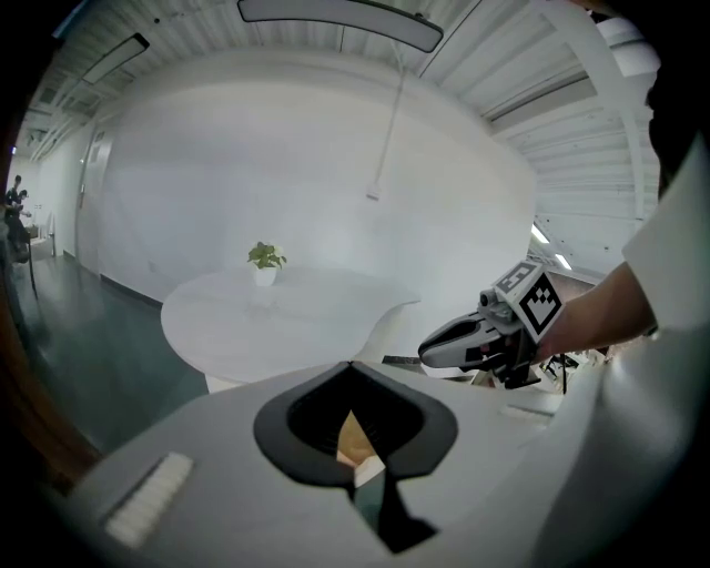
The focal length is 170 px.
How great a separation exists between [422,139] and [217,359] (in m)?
1.69

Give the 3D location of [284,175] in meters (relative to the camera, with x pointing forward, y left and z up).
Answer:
(0.989, 0.461, 0.721)

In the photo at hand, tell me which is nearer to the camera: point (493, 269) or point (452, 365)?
point (452, 365)

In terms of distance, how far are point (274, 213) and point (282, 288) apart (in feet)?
2.51

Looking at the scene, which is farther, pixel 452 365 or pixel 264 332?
pixel 264 332

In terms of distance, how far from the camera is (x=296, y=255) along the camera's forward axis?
1.15 meters

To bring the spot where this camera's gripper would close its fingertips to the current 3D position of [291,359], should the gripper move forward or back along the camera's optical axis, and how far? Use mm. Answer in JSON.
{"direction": "forward", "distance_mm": 146}

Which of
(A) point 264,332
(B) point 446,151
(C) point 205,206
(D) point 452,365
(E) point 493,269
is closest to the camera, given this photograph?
(D) point 452,365

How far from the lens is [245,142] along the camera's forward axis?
0.87 meters

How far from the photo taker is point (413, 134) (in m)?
1.02

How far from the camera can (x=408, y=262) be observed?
127.4cm

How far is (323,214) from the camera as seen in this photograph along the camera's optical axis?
3.604 ft

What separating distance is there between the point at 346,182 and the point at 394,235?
0.51 meters

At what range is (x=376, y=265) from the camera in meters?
1.25

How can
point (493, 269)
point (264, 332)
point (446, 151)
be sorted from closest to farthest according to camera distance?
point (264, 332), point (446, 151), point (493, 269)

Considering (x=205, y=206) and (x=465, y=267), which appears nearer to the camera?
(x=205, y=206)

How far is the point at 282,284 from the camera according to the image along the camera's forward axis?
1.902 ft

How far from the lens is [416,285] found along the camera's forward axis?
1.33 meters

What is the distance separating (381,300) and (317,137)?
1.17 m

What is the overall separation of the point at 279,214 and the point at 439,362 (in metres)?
1.20

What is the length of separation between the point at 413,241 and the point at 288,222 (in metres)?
0.93

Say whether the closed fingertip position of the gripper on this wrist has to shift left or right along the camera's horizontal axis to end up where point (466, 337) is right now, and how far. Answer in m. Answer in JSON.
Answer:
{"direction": "right", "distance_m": 0.134}

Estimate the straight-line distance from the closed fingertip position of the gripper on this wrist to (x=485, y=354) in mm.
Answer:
166

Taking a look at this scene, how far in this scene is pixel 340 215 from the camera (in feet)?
3.67

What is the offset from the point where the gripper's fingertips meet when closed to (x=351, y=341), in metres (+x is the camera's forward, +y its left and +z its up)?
(0.250, 0.010, -0.080)

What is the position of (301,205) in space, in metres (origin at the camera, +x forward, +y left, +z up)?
(1.061, 0.347, 0.515)

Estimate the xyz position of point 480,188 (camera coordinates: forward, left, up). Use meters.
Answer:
(1.206, -1.192, 0.864)
